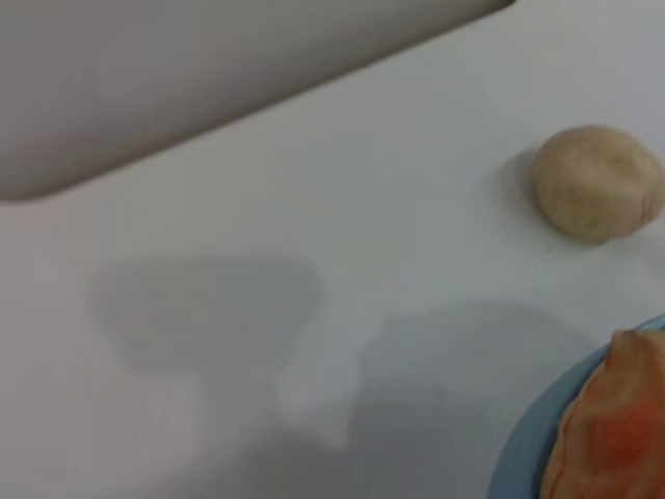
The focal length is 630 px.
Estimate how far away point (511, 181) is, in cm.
34.9
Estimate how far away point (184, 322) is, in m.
0.29
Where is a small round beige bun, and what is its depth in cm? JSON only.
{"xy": [597, 184], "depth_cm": 30.8}
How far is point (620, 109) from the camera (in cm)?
38.2
